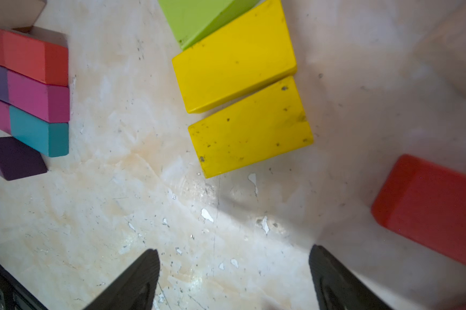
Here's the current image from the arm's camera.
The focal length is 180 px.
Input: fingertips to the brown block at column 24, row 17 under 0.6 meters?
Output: Yes
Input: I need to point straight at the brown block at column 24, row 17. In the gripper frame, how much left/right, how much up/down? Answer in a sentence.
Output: In the tool frame, pointing the fingers straight at the brown block at column 24, row 17 calls for a shift of 0.177 meters to the left and 0.117 meters up.
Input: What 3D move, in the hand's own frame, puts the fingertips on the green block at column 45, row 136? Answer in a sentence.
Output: Getting the fingertips onto the green block at column 45, row 136 requires moving 0.163 meters to the left, 0.031 meters up and 0.082 meters forward.
